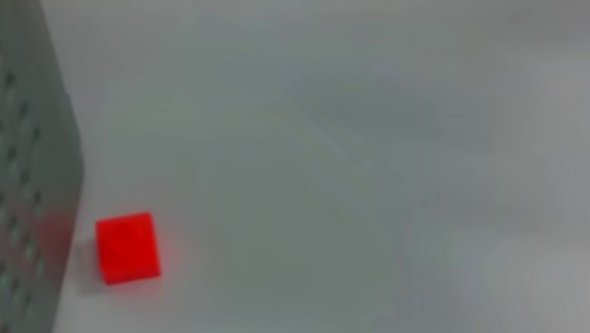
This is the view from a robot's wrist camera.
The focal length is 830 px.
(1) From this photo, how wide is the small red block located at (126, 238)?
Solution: 1.5 cm
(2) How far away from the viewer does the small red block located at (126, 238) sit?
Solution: 22.3 cm
